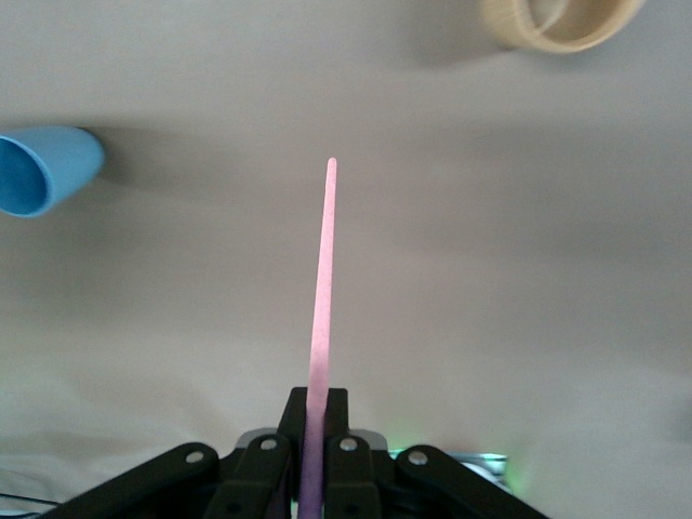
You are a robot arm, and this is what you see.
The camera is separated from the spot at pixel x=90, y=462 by 29.6 in.
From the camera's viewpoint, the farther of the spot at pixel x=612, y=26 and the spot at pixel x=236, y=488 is the spot at pixel x=612, y=26.
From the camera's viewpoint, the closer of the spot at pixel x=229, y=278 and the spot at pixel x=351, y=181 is the spot at pixel x=351, y=181.
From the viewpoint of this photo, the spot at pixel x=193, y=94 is 17.2 in away.
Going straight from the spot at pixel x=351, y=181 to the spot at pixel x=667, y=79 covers 12.8 in.
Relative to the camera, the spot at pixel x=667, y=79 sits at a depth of 15.8 in.
